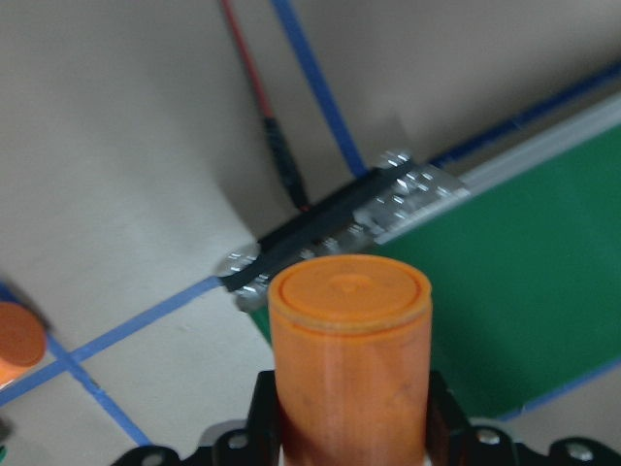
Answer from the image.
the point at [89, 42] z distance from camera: 250mm
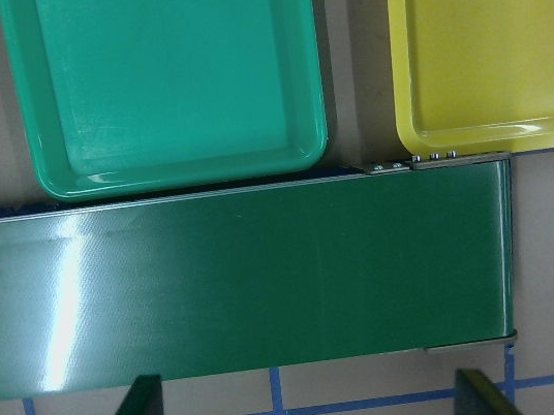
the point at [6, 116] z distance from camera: 422mm
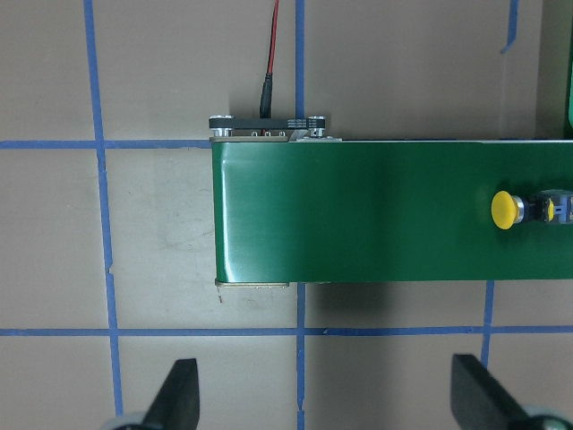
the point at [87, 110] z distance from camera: 490mm
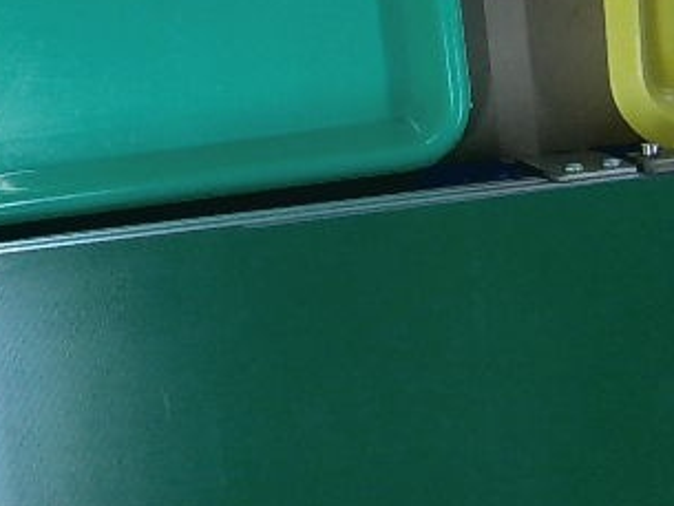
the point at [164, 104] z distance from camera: 454mm
